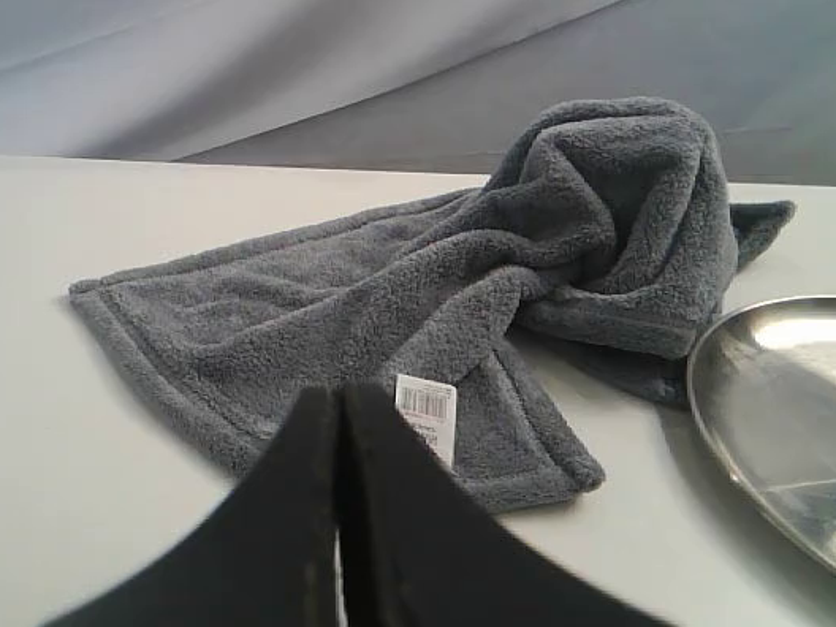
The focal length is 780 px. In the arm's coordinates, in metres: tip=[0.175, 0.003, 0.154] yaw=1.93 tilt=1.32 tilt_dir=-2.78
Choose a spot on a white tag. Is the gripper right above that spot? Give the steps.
White tag: at (426, 404)
Going straight down, the gripper lands: below the picture
Offset right in the picture ≈ 0.051 m
Offset up in the picture ≈ 0.209 m
Picture right, in the arm's axes = (cos(yaw), sin(yaw)) = (cos(1.93), sin(1.93)) = (-0.352, 0.936)
Picture up, in the arm's axes = (-sin(yaw), cos(yaw)) = (-0.936, -0.352)
Move = offset right × picture right + offset up × picture up = 0.051 × (-0.352, 0.936) + 0.209 × (-0.936, -0.352) = (-0.214, -0.026) m
Goal = tip + move = (0.175, 0.003) + (-0.214, -0.026) = (-0.039, -0.023) m
Length of the move = √((-0.214)² + (-0.026)²) = 0.216 m
Lined up (within 0.02 m)? 0.216 ≥ 0.02, so no
